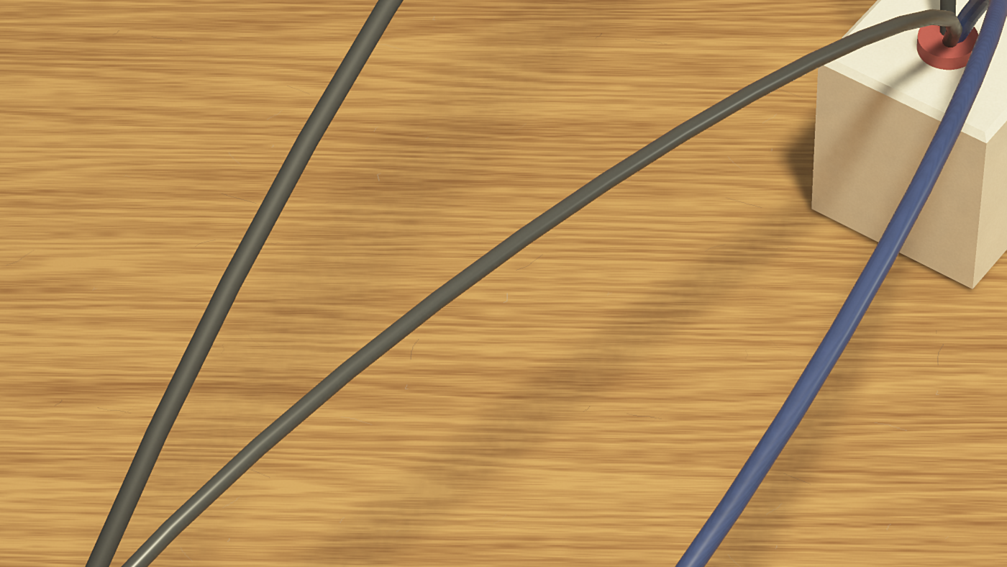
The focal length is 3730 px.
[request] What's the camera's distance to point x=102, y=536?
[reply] ~82.8 cm
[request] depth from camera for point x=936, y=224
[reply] ~114.9 cm
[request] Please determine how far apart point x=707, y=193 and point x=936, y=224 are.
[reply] ~8.1 cm
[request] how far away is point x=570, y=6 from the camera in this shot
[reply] ~125.1 cm
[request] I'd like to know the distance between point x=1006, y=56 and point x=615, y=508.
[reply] ~18.2 cm
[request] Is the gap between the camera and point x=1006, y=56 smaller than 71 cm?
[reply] no
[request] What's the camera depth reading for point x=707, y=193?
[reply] ~119.2 cm
